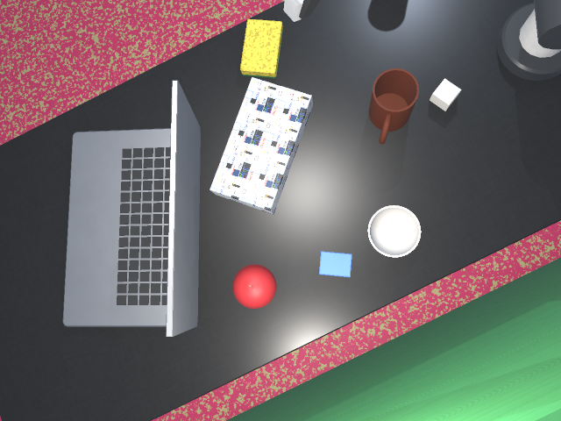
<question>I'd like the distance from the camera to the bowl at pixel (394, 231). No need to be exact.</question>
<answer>Approximately 85 cm.</answer>
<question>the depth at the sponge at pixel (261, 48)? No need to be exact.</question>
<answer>That's 90 cm.</answer>
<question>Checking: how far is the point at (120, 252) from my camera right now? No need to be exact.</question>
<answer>Looks like 89 cm.</answer>
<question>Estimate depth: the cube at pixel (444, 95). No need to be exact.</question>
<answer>Looks like 85 cm.</answer>
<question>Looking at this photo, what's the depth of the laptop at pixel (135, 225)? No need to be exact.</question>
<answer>89 cm, roughly.</answer>
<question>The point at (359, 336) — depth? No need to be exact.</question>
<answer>I'd estimate 142 cm.</answer>
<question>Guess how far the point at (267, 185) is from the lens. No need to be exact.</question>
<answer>Maybe 84 cm.</answer>
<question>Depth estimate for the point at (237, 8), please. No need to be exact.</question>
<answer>Close to 160 cm.</answer>
